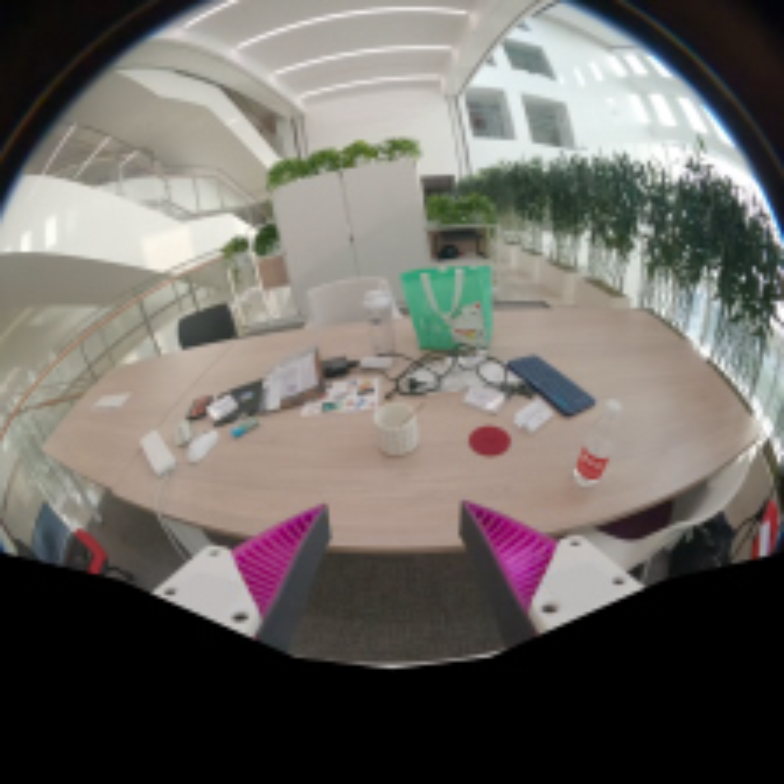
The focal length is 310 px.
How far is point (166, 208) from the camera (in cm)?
291.6
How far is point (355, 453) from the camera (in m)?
0.632
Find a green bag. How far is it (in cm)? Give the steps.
Pixel: (446, 306)
Edge pixels: (411, 309), (491, 309)
Size in the image = 491 - 411 = 80 px
Physical size ≈ 24.3 cm
Distance from the camera = focal length × physical size / size in the image = 310 × 24.3 / 80 = 94.2 cm
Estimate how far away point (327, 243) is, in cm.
280.1
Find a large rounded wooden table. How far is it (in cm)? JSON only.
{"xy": [211, 491], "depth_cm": 56.8}
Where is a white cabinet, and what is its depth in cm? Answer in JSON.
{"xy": [351, 225], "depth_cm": 271.8}
